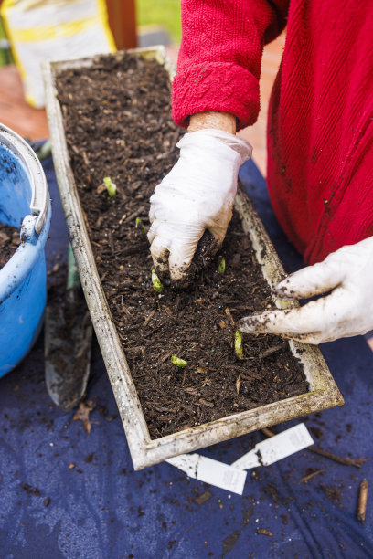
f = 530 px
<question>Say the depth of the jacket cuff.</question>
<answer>59cm</answer>
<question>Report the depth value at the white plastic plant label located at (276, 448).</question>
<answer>66cm</answer>
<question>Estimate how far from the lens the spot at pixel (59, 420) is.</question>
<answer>67cm</answer>
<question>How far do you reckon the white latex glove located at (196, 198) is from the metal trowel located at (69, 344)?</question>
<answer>27cm</answer>
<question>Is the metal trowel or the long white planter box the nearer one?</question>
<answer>The long white planter box</answer>
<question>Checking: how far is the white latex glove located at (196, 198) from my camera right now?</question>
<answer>59cm</answer>
